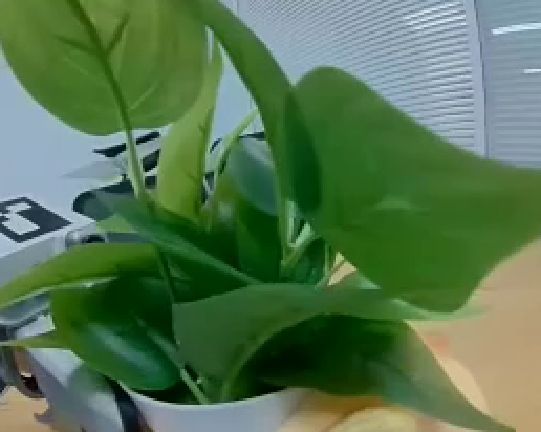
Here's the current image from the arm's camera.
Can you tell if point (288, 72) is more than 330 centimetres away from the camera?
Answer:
no
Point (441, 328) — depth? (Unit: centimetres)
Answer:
About 27.9 centimetres.
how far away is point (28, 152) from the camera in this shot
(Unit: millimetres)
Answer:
It's about 2052 millimetres away.
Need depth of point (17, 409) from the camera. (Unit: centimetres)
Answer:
Point (17, 409) sits about 22.1 centimetres away.
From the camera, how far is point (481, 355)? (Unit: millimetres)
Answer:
That's 223 millimetres.
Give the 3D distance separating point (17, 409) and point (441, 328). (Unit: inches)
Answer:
That's roughly 17.0 inches.
